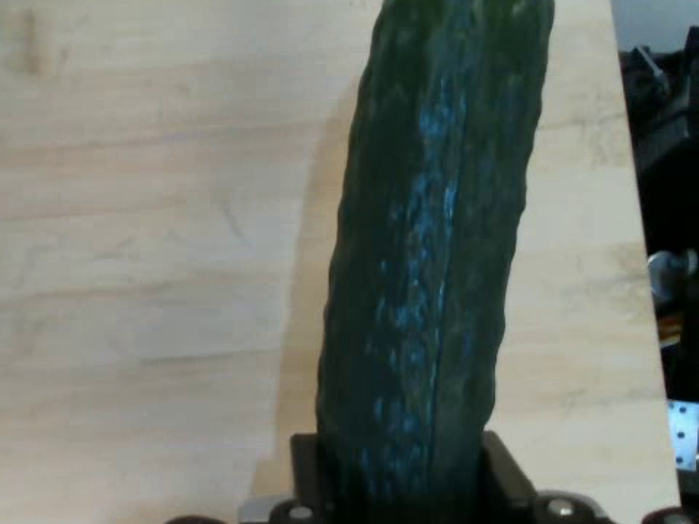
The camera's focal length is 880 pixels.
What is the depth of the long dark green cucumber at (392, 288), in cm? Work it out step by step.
Real size ≈ 3.1 cm
Opposite edges: (330, 280), (503, 303)
Apparent size = √((503 - 330)² + (303 - 280)²) = 175 px
Distance from the camera = focal length · real size / apparent size = 880 · 3.1 / 175 = 15.6 cm
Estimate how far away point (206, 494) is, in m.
0.257
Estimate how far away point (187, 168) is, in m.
0.273
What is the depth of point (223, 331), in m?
0.264
